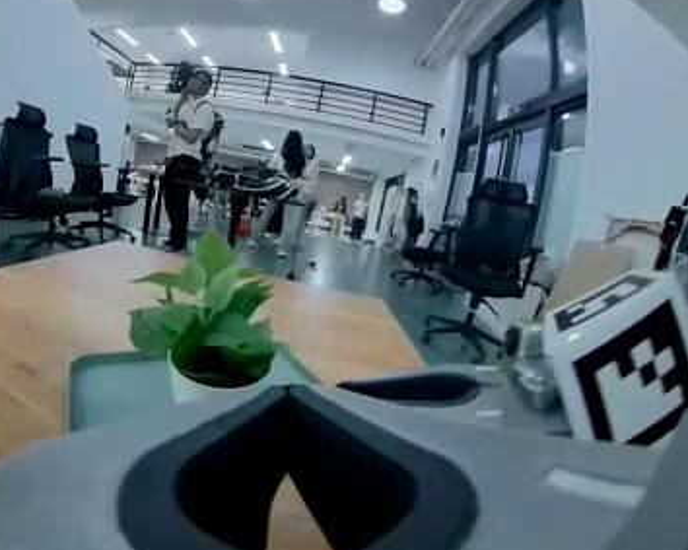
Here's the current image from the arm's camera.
Q: Could you work out the distance between the plant @ 208,311 and point 533,296, in centimetres?
A: 267.8
Q: Depth of point 533,296 from the viewer, in centimetres?
A: 232.4
Q: What distance is there between point 59,294 and point 65,265, in centimetres?
A: 20.6
Q: Measure the straight-line distance from point 154,368 to point 401,47. Report lengths in centimetres.
A: 740.1
Q: Say whether the plant @ 208,311 is located less than 10 centimetres from the camera that shot this. Answer yes or no.
A: No
Q: Find the distance between point 401,47 and the camera. Report lengths in centimetres.
A: 544.7
